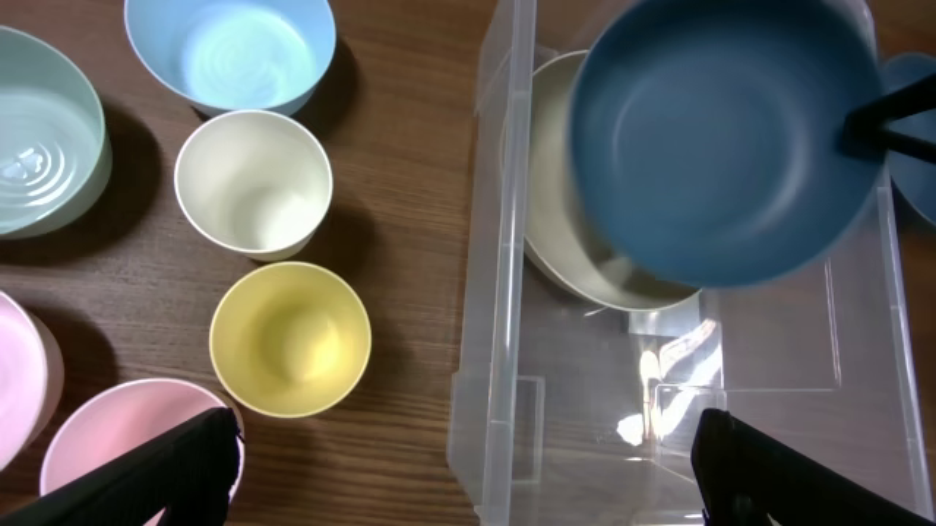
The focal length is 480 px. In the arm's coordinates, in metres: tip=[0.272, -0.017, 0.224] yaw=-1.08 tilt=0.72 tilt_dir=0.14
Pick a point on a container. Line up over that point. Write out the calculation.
Container: pixel (587, 382)
Where the gripper would land: (364, 383)
Gap right in the image: about 0.170 m
Gap up in the image: about 0.001 m
Image right, in the arm's axes = (cos(yaw), sin(yaw)) = (cos(-1.08), sin(-1.08)) = (0.471, -0.882)
Image up, in the arm's axes = (-sin(yaw), cos(yaw)) = (0.882, 0.471)
Move = gap right * image right + gap up * image up = 0.170 * (0.471, -0.882) + 0.001 * (0.882, 0.471) = (0.081, -0.149) m
New position = tip + move = (0.272, -0.017) + (0.081, -0.149) = (0.353, -0.166) m
Distance to move = sqrt(0.081^2 + (-0.149)^2) = 0.170 m
Lined up already (within 0.02 m)? 0.170 >= 0.02, so no
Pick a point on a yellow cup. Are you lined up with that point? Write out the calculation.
Yellow cup: pixel (290, 326)
Where the gripper would land: (364, 383)
Gap right in the image: about -0.050 m
Gap up in the image: about 0.037 m
Image right, in the arm's axes = (cos(yaw), sin(yaw)) = (cos(-1.08), sin(-1.08)) = (0.471, -0.882)
Image up, in the arm's axes = (-sin(yaw), cos(yaw)) = (0.882, 0.471)
Move = gap right * image right + gap up * image up = -0.050 * (0.471, -0.882) + 0.037 * (0.882, 0.471) = (0.009, 0.062) m
New position = tip + move = (0.272, -0.017) + (0.009, 0.062) = (0.281, 0.045) m
Distance to move = sqrt(0.009^2 + 0.062^2) = 0.063 m
Lined up (within 0.02 m)? 0.063 >= 0.02, so no
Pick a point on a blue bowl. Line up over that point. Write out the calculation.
Blue bowl: pixel (723, 85)
Where the gripper would land: (364, 383)
Gap right in the image: about 0.220 m
Gap up in the image: about 0.201 m
Image right, in the arm's axes = (cos(yaw), sin(yaw)) = (cos(-1.08), sin(-1.08)) = (0.471, -0.882)
Image up, in the arm's axes = (-sin(yaw), cos(yaw)) = (0.882, 0.471)
Move = gap right * image right + gap up * image up = 0.220 * (0.471, -0.882) + 0.201 * (0.882, 0.471) = (0.281, -0.099) m
New position = tip + move = (0.272, -0.017) + (0.281, -0.099) = (0.553, -0.116) m
Distance to move = sqrt(0.281^2 + (-0.099)^2) = 0.298 m
Lined up already (within 0.02 m)? 0.298 >= 0.02, so no
